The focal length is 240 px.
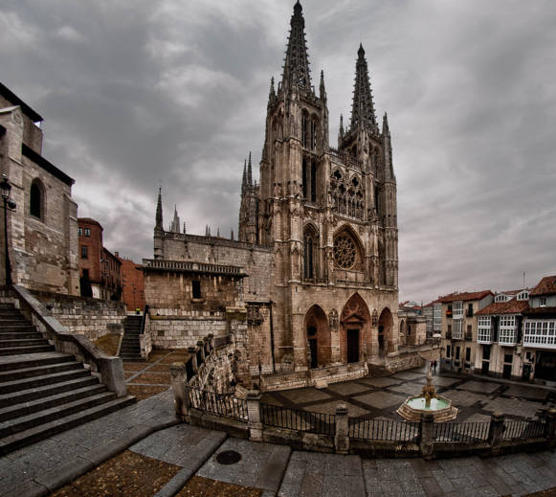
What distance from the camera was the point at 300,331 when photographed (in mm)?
22852

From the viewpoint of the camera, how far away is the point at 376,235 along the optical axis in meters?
29.9

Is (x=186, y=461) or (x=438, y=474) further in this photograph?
(x=438, y=474)

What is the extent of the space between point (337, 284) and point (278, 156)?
14946mm

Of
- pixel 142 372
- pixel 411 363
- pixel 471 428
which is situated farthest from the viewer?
pixel 411 363

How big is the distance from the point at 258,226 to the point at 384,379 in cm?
2033

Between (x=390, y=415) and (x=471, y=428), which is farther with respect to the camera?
(x=390, y=415)

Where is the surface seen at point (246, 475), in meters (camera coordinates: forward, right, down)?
(4.67, -0.58, 4.28)

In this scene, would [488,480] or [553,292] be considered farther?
[553,292]

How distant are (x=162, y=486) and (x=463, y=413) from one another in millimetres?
18973

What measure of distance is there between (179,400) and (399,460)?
5.65 metres

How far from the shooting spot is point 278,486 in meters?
4.46

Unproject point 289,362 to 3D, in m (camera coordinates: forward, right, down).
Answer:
(21.91, 1.08, 10.18)

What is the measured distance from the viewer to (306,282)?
24162 millimetres

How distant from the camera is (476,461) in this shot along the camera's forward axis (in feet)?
21.0

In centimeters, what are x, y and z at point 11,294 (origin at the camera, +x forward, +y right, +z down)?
(955, -1013, 174)

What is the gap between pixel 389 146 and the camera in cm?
3395

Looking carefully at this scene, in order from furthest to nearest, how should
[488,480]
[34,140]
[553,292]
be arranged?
[553,292], [34,140], [488,480]

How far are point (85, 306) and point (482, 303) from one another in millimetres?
37920

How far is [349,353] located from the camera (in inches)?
1082

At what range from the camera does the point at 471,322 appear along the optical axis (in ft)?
93.8

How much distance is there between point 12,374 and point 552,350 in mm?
34217

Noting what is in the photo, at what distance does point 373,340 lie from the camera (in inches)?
1063
